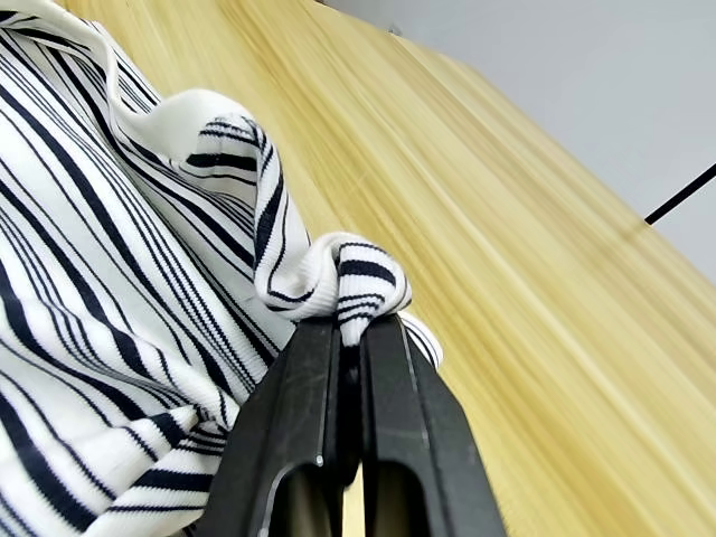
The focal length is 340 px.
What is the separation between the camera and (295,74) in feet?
1.155

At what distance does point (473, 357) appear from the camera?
0.207 m

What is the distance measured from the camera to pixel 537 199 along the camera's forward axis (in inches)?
17.93

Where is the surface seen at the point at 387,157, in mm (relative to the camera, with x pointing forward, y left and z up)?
(330, -29, 127)

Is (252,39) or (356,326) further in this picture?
(252,39)

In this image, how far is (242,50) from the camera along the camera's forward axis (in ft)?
1.079

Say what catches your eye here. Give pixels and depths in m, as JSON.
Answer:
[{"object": "cloth", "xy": [352, 281], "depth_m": 0.078}]

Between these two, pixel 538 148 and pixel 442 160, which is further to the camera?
pixel 538 148

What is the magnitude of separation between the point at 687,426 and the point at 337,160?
0.357 metres

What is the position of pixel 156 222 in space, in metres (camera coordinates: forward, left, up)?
(0.136, 0.081, 0.026)

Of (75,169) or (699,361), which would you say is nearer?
(75,169)

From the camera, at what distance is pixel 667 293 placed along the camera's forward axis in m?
0.458

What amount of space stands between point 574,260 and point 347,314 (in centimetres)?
39.5

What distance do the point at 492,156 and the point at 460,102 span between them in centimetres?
17.3

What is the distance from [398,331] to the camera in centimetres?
7.3

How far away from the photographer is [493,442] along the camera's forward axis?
173 millimetres

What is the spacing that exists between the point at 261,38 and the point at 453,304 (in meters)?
0.357

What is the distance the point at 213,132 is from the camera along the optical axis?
10.5 cm
